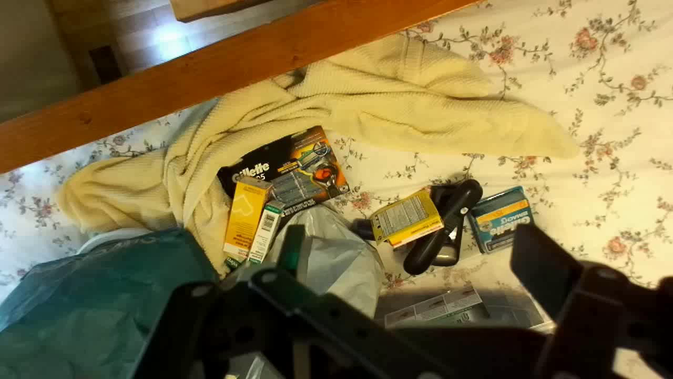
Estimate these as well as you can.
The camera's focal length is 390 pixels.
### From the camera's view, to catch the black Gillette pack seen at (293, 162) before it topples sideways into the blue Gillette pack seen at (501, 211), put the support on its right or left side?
right

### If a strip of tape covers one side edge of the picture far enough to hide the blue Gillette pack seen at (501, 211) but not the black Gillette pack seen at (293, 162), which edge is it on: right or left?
right

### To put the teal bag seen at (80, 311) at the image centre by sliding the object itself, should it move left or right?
right

